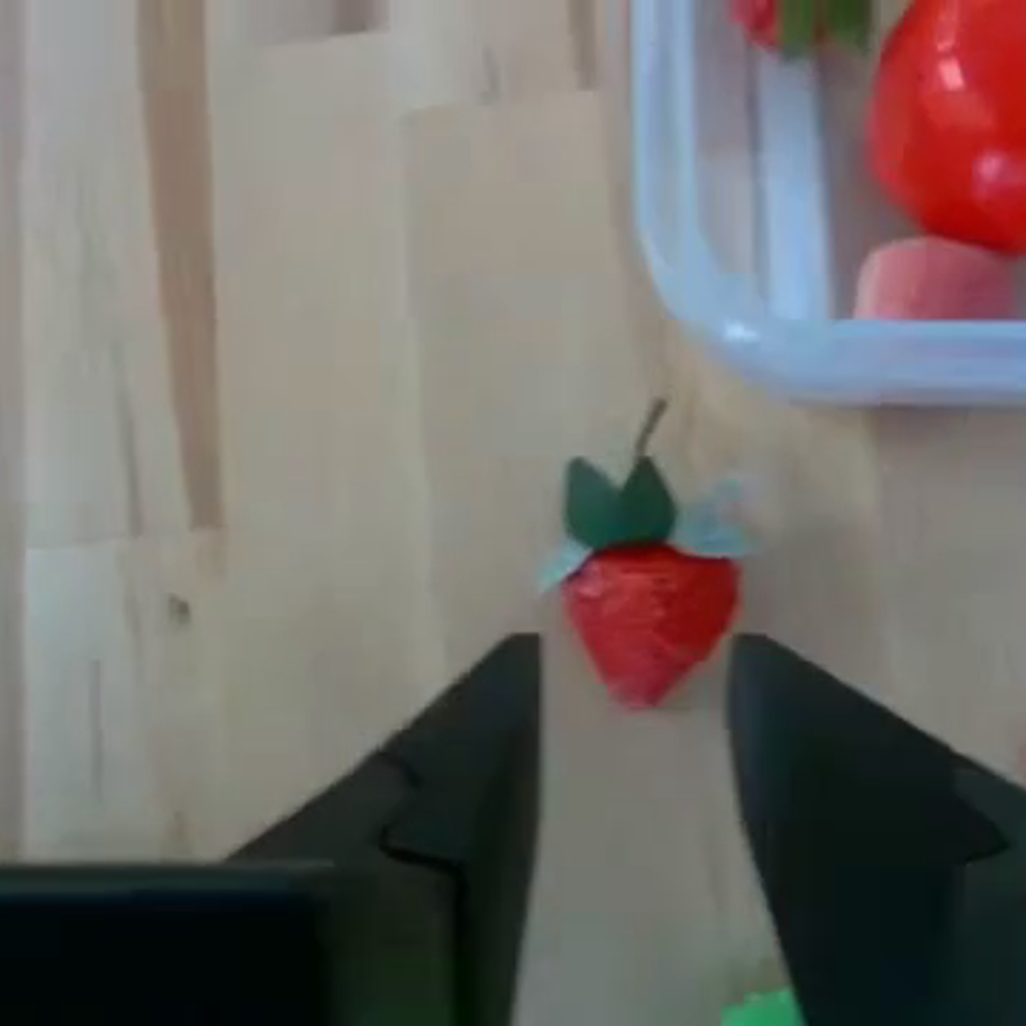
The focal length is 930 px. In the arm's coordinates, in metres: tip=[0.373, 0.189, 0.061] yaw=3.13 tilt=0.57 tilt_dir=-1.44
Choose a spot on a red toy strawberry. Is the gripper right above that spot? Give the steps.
Red toy strawberry: at (648, 571)
Spot straight below the gripper: (655, 695)
Gap right in the picture ≈ 0.000 m
Gap up in the picture ≈ 0.020 m
Picture right, in the arm's axes = (cos(yaw), sin(yaw)) = (cos(3.13), sin(3.13)) = (-1.000, 0.012)
Picture up, in the arm's axes = (-sin(yaw), cos(yaw)) = (-0.012, -1.000)
Move = gap right * picture right + gap up * picture up = 0.000 * (-1.000, 0.012) + 0.020 * (-0.012, -1.000) = (0.000, -0.020) m
New position = tip + move = (0.373, 0.189) + (0.000, -0.020) = (0.373, 0.169) m
Length of the move = sqrt(0.000^2 + (-0.020)^2) = 0.02000 m
Lined up (within 0.02 m)? 0.02000 >= 0.02, so no
